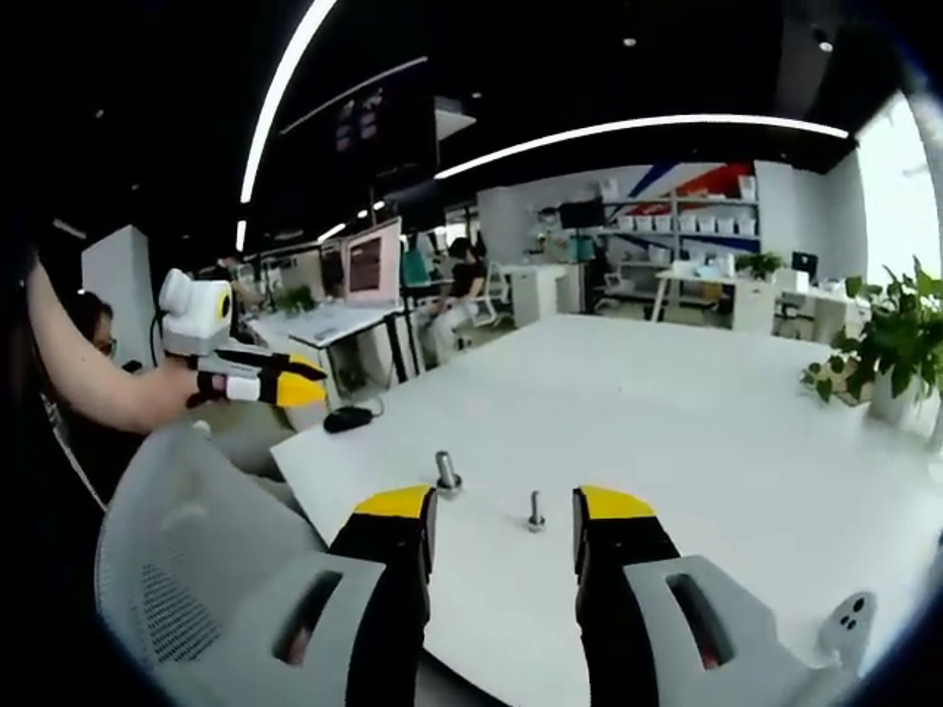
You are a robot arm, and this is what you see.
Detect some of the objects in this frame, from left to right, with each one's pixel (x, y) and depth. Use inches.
- white desk: [277, 326], 85.3 in
- green potted plant: [292, 299], 104.4 in
- black computer mouse: [344, 419], 22.5 in
- computer monitor: [372, 259], 34.2 in
- metal bolt: [450, 482], 15.1 in
- white office chair: [495, 282], 161.8 in
- white cabinet: [535, 298], 149.7 in
- white desk: [540, 290], 149.0 in
- computer monitor: [590, 214], 155.2 in
- white cabinet: [755, 302], 82.2 in

